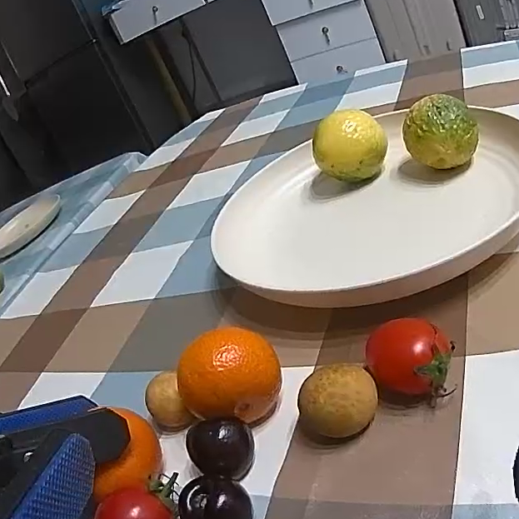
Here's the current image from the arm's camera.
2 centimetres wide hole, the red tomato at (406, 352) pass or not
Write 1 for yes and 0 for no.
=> 0
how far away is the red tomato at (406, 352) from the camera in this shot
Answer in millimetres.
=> 176 millimetres
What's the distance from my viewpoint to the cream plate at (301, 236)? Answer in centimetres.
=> 30.8 centimetres
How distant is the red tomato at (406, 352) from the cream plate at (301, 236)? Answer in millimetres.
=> 148 millimetres
